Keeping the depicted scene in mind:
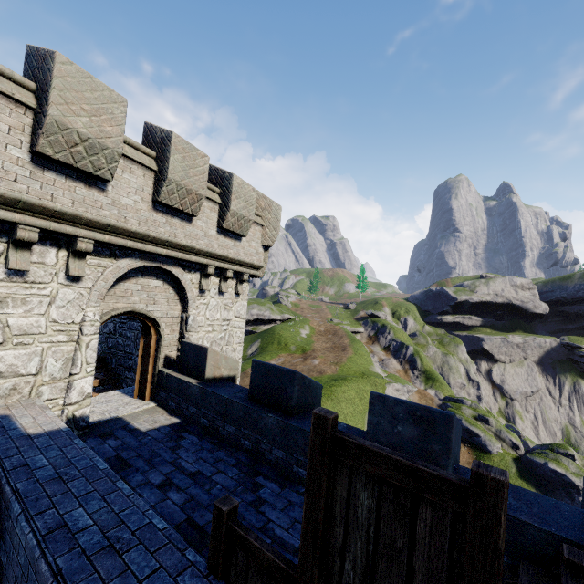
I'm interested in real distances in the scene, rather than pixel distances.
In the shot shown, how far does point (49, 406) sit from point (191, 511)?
4105 millimetres

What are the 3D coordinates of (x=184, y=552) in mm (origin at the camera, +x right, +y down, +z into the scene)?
(-1032, 2508, 2811)

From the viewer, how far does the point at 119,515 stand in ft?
10.5

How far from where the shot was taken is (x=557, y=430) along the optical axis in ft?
183

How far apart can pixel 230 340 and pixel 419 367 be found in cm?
4265

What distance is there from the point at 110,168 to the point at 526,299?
7894 centimetres

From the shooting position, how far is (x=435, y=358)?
186ft

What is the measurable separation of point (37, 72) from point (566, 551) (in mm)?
10431

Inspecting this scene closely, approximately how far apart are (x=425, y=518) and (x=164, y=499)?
4.87 meters

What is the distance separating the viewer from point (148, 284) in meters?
8.64

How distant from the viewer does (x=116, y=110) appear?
20.2 feet

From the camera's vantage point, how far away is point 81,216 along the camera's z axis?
6137 millimetres

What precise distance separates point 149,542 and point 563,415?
79422 mm

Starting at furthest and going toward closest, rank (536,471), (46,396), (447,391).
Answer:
1. (447,391)
2. (536,471)
3. (46,396)

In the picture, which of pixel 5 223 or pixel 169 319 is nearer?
pixel 5 223

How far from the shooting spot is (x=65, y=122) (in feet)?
17.6

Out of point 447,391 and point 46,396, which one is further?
point 447,391

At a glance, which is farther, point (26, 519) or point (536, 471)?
point (536, 471)

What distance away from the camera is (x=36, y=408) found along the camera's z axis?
5570 millimetres

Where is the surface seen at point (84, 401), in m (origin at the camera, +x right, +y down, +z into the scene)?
(-4.81, 2.53, 6.76)

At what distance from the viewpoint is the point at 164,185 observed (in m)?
7.46

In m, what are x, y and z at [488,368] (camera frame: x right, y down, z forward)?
(41.92, 16.24, 62.25)

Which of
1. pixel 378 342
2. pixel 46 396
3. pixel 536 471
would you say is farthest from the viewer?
pixel 378 342
